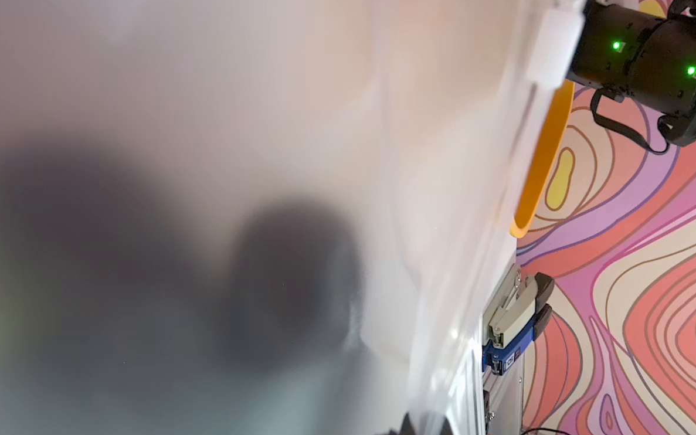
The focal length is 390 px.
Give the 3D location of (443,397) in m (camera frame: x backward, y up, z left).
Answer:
(-0.094, -0.041, -0.024)

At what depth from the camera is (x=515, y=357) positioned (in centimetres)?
47.5

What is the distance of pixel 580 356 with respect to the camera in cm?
60.6

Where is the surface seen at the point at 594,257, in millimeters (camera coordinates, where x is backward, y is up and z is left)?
(-550, -58, -383)

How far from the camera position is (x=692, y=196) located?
446 millimetres

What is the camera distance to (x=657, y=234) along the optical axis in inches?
19.04

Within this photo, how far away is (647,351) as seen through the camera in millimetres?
534

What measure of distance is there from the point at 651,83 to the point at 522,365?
541mm

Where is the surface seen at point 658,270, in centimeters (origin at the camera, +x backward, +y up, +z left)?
(-49.5, -7.2, -44.8)

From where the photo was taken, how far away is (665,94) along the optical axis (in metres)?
0.238

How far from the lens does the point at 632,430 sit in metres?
0.583

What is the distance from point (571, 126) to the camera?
526mm

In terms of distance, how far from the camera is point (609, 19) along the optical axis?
266mm
